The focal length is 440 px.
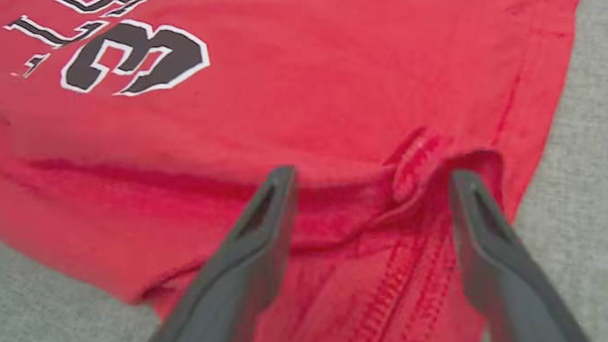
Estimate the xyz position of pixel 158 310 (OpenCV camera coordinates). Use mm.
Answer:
(-42, 41, 138)

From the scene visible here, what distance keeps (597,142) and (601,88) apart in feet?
0.087

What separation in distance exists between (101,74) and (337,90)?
113 millimetres

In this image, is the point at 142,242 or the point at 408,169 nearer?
the point at 408,169

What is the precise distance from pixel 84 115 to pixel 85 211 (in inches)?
1.44

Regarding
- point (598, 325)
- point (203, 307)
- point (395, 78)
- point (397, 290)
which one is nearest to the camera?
point (203, 307)

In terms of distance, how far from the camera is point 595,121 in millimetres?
131

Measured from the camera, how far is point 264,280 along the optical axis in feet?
0.281

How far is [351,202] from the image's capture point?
0.137m

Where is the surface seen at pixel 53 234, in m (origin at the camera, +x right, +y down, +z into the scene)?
(-0.086, 0.022, 0.167)

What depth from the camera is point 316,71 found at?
183mm

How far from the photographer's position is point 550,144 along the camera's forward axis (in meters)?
0.131

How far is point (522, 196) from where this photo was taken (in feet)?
0.398

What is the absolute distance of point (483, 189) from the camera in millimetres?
91

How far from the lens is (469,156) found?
129mm

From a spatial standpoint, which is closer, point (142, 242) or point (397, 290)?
point (397, 290)

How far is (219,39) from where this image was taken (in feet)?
0.680

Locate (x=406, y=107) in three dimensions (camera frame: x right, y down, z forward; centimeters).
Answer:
(3.9, -2.4, 16.0)

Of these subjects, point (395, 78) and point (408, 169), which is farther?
point (395, 78)

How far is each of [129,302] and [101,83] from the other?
109mm

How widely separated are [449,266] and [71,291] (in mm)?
118

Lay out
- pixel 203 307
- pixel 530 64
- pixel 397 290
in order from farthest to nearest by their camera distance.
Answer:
pixel 530 64
pixel 397 290
pixel 203 307

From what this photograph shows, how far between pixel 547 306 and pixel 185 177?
4.83 inches
